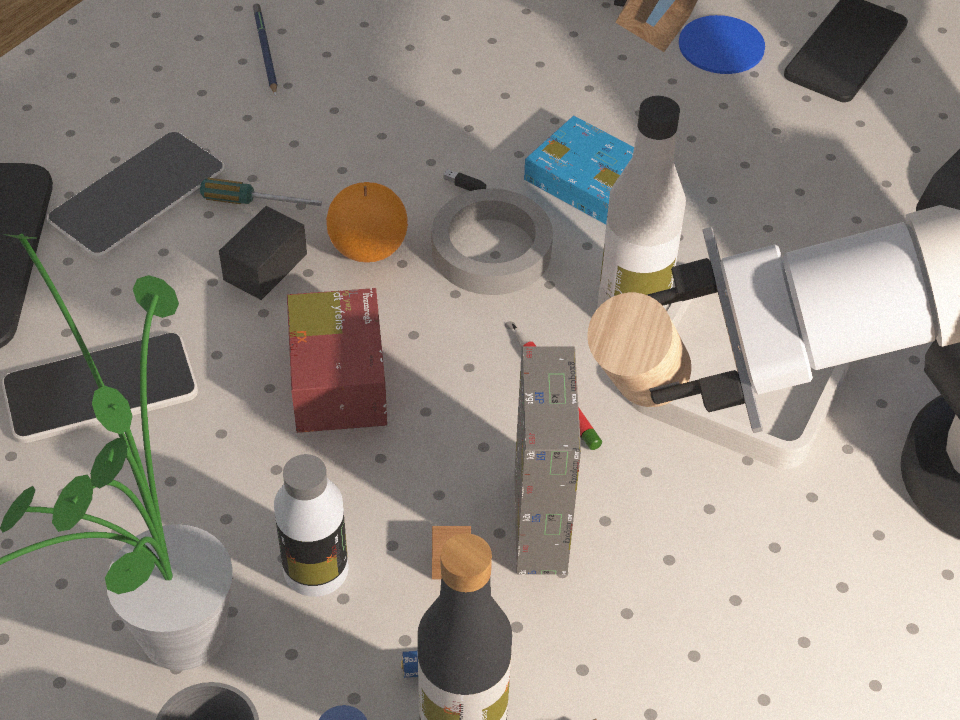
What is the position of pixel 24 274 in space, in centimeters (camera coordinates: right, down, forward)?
(-39.0, -7.3, 137.3)

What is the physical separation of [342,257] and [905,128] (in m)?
0.55

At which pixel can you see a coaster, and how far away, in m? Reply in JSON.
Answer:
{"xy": [721, 44], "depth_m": 1.591}

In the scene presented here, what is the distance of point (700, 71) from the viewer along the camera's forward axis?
157.1 centimetres

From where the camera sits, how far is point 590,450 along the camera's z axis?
1277 mm

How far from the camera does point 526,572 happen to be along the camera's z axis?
120.0 centimetres

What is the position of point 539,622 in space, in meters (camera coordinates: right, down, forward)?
(0.044, 0.192, 1.177)

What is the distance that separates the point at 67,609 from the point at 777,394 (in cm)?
58.3

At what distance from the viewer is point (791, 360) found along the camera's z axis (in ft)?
2.97

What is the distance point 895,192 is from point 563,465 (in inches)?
21.37

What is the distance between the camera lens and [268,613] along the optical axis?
117.8 centimetres

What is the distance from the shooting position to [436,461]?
4.160 ft

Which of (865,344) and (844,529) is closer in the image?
(865,344)

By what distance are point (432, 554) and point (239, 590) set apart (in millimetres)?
147

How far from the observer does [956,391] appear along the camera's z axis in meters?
1.17

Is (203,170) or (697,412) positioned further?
(203,170)

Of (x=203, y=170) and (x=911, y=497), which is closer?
(x=911, y=497)

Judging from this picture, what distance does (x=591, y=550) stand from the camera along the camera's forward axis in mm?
1218
